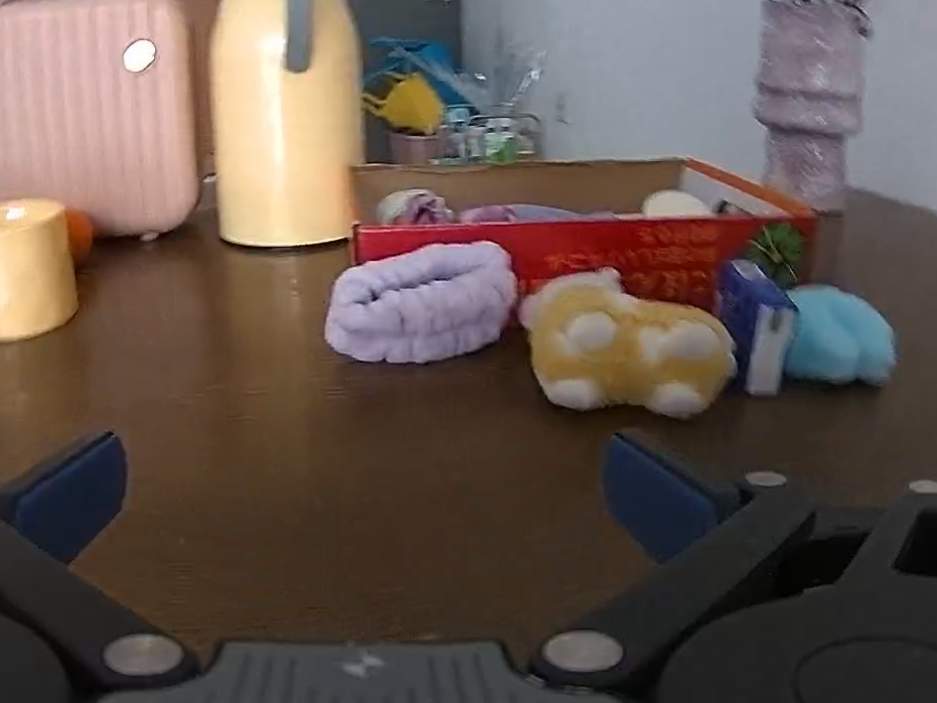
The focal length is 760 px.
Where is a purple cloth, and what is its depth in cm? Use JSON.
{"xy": [441, 300], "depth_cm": 40.1}
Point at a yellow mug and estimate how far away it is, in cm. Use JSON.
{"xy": [10, 264], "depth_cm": 46.3}
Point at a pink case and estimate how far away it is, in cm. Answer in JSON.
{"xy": [16, 92], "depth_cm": 63.3}
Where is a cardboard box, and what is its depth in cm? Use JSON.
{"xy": [670, 260], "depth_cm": 46.1}
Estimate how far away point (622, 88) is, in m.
1.736
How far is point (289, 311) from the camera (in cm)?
51.6
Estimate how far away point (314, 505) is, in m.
0.298
